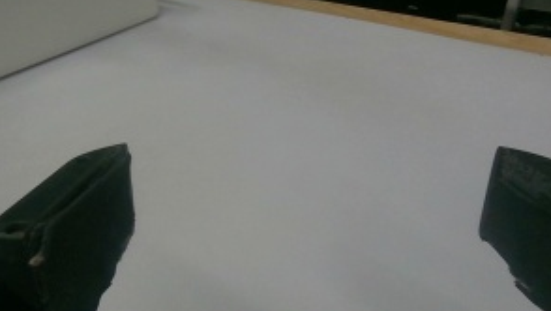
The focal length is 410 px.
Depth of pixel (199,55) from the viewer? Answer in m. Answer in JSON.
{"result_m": 0.416}

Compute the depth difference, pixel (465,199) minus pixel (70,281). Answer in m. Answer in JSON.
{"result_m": 0.166}

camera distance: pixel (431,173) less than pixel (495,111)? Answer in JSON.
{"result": true}

